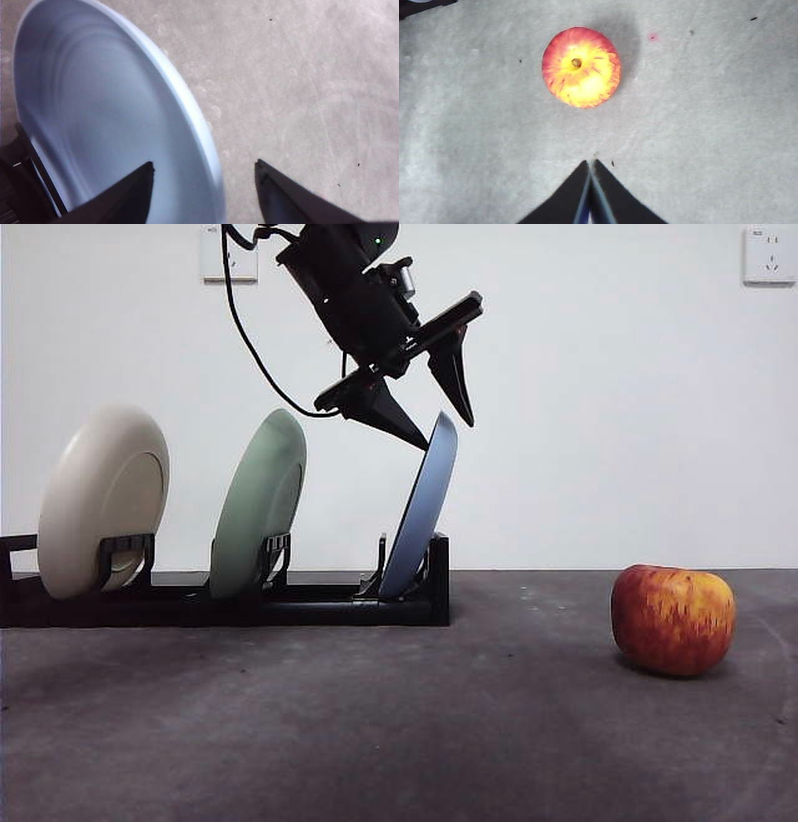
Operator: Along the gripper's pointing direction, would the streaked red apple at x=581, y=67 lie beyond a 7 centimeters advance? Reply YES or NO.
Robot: YES.
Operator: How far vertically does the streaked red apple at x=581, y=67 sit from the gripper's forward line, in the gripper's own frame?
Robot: Just 0.6 centimeters up.
